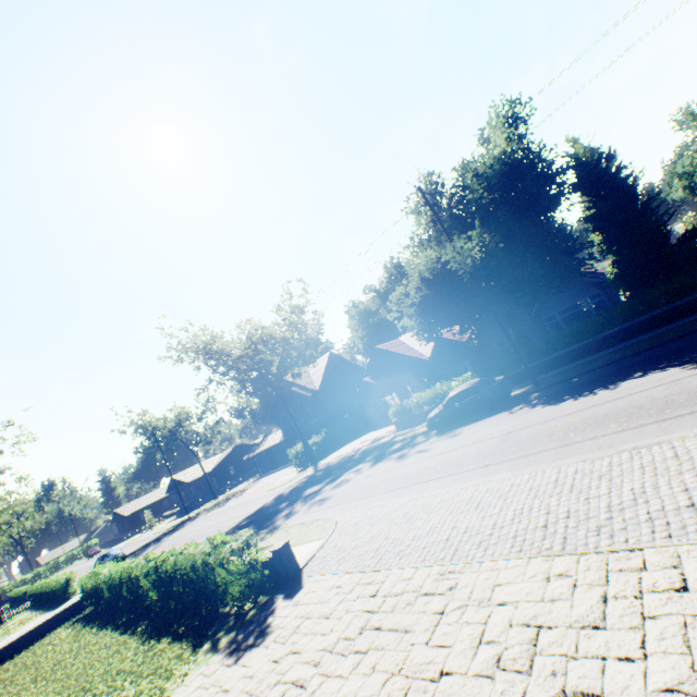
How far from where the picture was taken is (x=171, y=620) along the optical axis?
37.7 feet

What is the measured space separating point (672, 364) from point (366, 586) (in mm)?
11449

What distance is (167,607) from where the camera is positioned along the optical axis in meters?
12.6

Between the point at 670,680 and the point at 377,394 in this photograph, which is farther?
the point at 377,394

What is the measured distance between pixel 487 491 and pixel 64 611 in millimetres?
25658

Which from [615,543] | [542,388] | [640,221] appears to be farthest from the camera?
[640,221]

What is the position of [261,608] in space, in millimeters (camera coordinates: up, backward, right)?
(-6719, -9016, -2240)

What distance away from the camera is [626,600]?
165 inches

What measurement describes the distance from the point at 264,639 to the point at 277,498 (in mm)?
18429

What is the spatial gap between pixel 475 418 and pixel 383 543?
1050cm

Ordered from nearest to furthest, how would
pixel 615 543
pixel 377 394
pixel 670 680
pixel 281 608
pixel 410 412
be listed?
1. pixel 670 680
2. pixel 615 543
3. pixel 281 608
4. pixel 410 412
5. pixel 377 394

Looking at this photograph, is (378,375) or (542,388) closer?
(542,388)

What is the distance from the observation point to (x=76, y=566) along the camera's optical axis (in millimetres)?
68812

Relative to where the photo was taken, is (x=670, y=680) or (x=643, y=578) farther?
(x=643, y=578)

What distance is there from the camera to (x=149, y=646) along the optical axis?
33.4 ft

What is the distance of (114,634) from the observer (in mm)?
12953

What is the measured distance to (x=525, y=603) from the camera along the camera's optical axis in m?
4.90

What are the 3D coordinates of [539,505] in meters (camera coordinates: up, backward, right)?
(-3.15, -6.97, 3.82)

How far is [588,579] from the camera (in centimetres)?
475

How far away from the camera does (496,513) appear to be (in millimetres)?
7547

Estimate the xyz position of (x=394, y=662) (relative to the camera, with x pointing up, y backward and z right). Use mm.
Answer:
(-4568, -5066, 673)

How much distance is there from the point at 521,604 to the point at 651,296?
17656mm

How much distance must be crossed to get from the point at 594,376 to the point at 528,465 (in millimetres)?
7663
